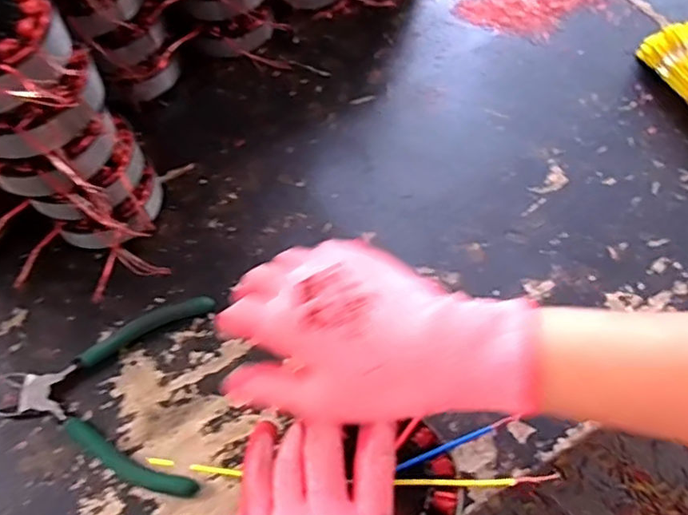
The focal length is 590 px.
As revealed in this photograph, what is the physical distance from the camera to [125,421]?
0.390m

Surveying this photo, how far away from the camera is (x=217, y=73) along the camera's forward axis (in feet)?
1.795

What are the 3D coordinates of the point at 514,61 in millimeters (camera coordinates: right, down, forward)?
(156, -182, 548)

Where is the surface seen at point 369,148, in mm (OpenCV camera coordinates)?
(21, -92, 497)

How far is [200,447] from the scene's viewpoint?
38.1cm

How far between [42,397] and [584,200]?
426mm

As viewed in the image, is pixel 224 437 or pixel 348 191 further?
pixel 348 191

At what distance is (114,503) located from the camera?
0.365 meters

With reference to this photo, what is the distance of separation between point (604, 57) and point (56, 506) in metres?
0.567

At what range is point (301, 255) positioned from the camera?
32.9 cm

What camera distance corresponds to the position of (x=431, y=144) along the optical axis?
50.1cm

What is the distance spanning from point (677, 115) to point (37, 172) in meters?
0.503

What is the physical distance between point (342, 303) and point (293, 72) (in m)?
0.328

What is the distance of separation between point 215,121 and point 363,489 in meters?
0.344

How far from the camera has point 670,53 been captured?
0.504 meters

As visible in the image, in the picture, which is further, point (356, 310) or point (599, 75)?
point (599, 75)

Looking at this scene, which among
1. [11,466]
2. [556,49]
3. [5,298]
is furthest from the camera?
[556,49]

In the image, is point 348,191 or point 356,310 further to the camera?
point 348,191

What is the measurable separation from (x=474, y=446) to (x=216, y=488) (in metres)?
0.163

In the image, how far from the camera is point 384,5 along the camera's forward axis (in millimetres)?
574

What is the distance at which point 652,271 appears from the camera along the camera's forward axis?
0.445 metres

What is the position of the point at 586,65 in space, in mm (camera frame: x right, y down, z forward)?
(220, -176, 545)

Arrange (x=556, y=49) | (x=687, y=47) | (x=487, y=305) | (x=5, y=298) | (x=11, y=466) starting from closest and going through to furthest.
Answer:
(x=487, y=305) → (x=11, y=466) → (x=5, y=298) → (x=687, y=47) → (x=556, y=49)
